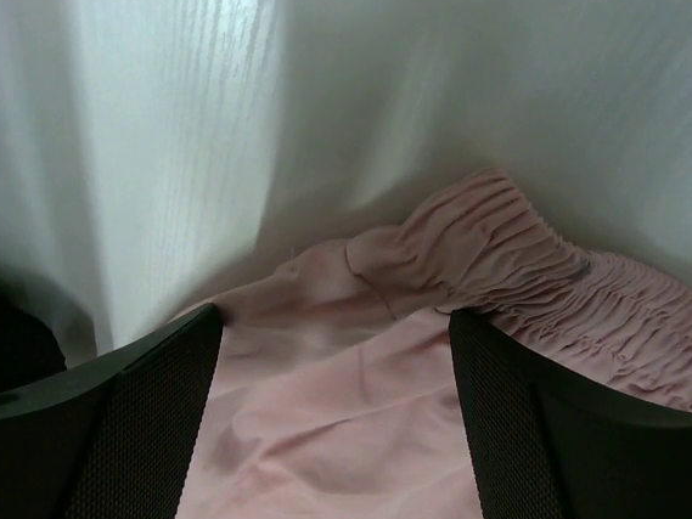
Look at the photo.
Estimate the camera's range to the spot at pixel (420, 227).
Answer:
13.1cm
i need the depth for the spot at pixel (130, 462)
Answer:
9.0cm
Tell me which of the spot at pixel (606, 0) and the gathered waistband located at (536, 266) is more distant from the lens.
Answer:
the gathered waistband located at (536, 266)
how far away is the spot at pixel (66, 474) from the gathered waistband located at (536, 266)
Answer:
11.4cm
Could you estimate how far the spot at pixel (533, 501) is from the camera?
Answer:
8.1cm
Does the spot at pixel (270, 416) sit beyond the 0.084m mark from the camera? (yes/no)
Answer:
yes
